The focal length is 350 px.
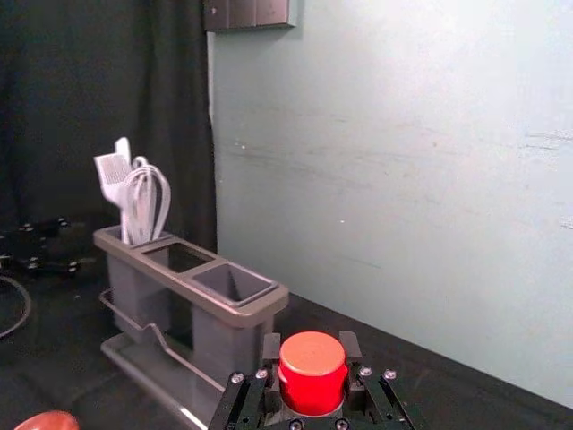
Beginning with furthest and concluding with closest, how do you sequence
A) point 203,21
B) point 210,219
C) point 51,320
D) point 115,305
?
point 210,219 > point 203,21 > point 51,320 > point 115,305

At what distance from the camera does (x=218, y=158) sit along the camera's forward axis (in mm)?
1048

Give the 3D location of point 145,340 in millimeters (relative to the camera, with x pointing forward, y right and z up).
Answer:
(388, -156, -138)

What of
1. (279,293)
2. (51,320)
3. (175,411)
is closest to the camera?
(279,293)

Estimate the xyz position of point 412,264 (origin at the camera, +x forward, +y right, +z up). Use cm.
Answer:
(78.8, 28.2, -10.9)

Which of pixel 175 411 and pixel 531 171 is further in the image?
pixel 531 171

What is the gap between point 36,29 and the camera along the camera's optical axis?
0.721 m

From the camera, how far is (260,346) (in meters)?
0.302

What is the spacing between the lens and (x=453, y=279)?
2.443 feet

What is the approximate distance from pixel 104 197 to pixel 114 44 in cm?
38.1

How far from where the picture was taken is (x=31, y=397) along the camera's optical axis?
0.369m

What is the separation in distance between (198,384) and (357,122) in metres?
0.611

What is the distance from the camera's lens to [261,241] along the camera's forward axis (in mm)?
1029

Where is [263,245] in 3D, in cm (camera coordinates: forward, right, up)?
(102.8, -6.5, -8.5)

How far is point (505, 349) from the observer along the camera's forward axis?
2.358 feet

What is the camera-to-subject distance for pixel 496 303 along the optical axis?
70.6cm

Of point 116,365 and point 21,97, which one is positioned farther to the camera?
point 21,97

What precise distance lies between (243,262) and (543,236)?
2.503 ft

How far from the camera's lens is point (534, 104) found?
59.3cm

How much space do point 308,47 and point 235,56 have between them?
0.735ft

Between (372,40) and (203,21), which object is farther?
(203,21)

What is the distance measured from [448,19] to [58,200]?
3.073 feet

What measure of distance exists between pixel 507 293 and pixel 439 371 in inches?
13.75
